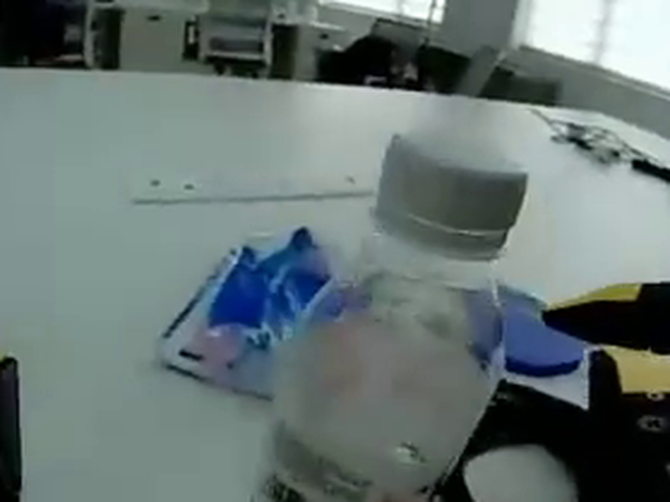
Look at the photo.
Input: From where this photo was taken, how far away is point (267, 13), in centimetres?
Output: About 311.0 cm from the camera.
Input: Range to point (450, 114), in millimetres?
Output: It's about 1094 mm away.
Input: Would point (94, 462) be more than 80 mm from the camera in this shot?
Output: yes
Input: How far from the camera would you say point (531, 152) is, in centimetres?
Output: Roughly 91.7 cm from the viewpoint.
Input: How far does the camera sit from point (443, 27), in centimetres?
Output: 317.3 cm, roughly.
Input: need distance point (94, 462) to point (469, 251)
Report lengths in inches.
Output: About 7.6 in, straight-line.
